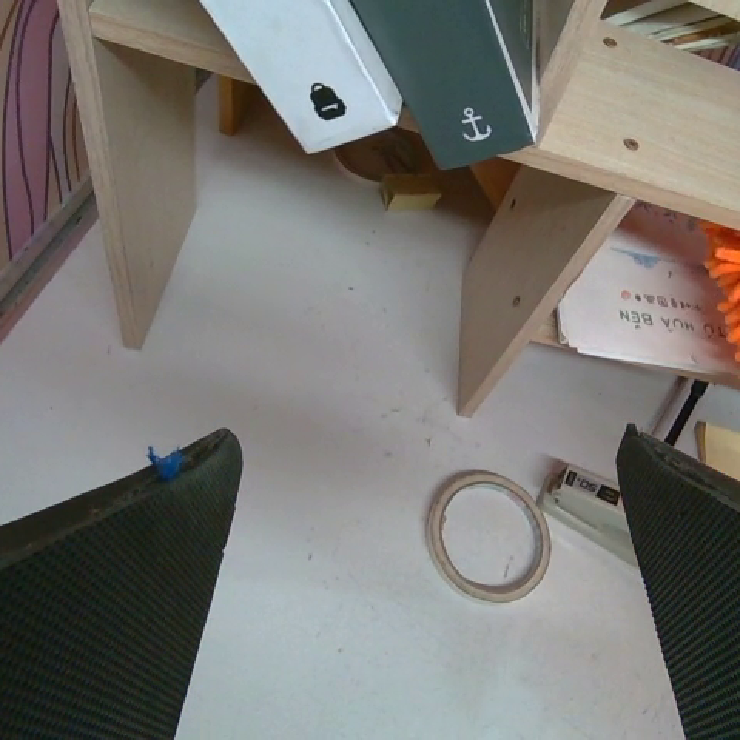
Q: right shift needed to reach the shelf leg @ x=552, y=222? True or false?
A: true
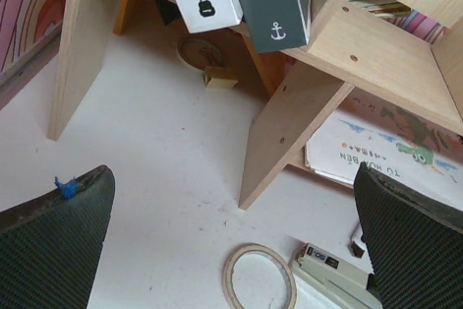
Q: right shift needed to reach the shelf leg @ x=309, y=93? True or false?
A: true
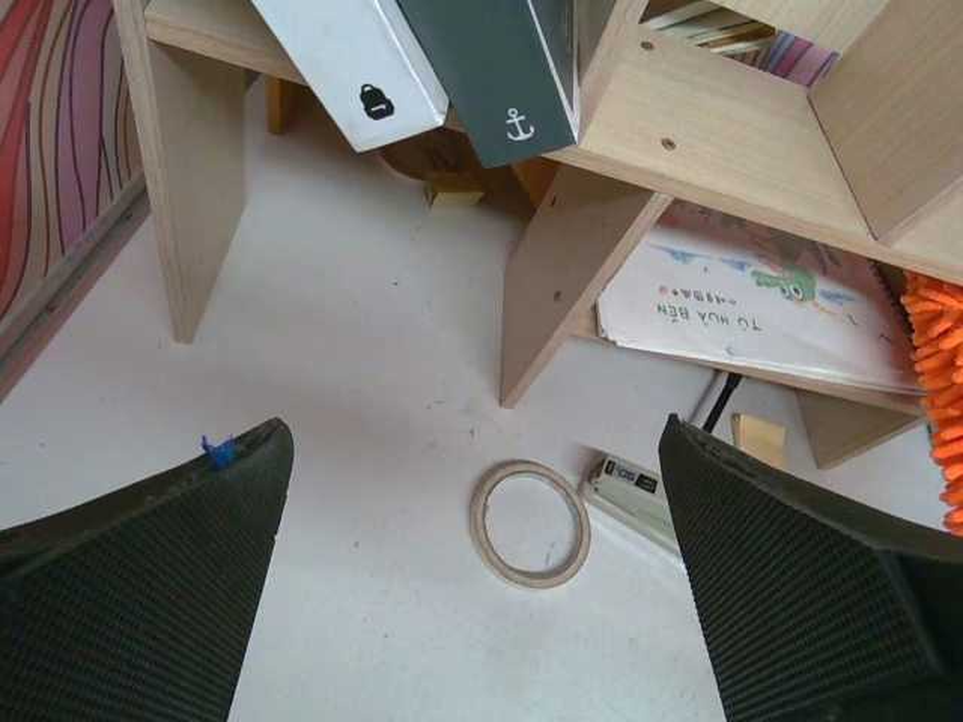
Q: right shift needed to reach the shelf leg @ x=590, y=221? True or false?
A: true
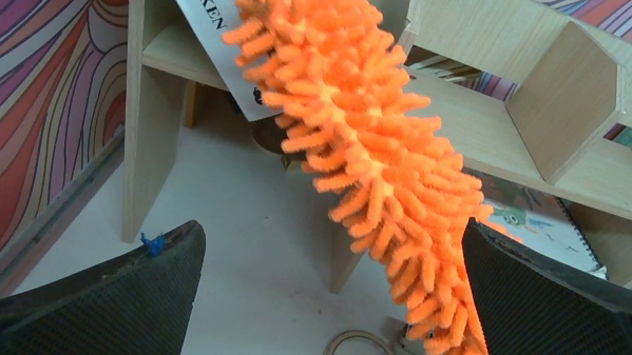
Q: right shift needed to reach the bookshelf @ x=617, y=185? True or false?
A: true
